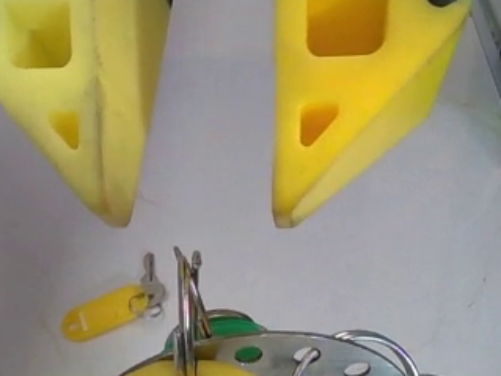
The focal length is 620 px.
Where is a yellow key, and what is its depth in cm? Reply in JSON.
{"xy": [110, 313], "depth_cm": 32.6}
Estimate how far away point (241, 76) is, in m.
0.495
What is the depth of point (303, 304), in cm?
31.4
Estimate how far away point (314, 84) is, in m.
0.085
